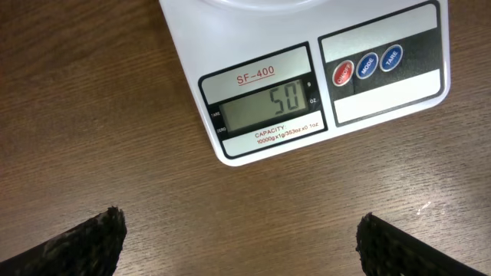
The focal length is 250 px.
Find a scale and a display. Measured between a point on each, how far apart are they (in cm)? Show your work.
Scale: at (309, 69), depth: about 14.8 cm
Display: at (273, 103), depth: about 15.4 cm
Difference across the image: about 2.8 cm
Depth difference = 15.4 - 14.8 = 0.6 cm
Straight-line distance = sqrt(difference across the image^2 + depth difference^2) = sqrt(2.8^2 + 0.6^2) = 2.9 cm
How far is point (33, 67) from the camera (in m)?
0.17
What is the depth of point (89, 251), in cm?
7.8
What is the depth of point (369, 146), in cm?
17.7
